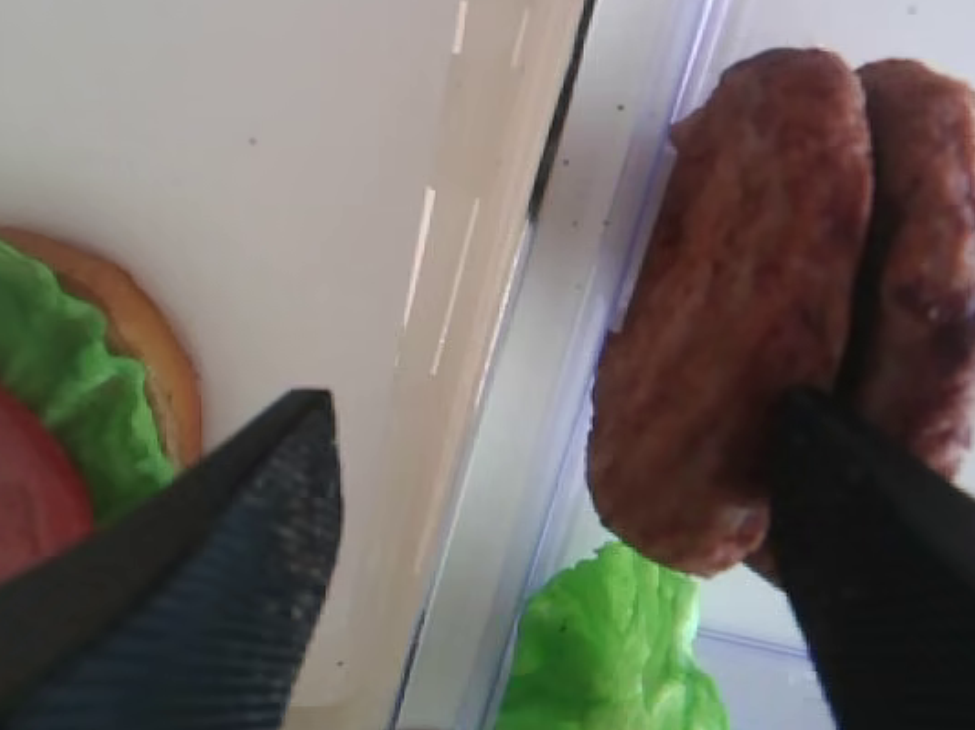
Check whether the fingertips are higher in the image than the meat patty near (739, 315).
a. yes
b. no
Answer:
b
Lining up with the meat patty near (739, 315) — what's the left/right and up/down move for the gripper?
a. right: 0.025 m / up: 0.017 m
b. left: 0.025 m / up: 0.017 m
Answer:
a
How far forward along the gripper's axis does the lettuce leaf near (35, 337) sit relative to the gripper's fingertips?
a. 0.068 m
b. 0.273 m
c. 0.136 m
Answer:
a
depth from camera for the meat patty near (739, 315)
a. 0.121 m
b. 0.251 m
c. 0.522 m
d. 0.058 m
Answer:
a
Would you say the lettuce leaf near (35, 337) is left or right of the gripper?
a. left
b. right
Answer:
a
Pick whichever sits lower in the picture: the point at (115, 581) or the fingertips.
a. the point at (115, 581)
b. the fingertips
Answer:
a
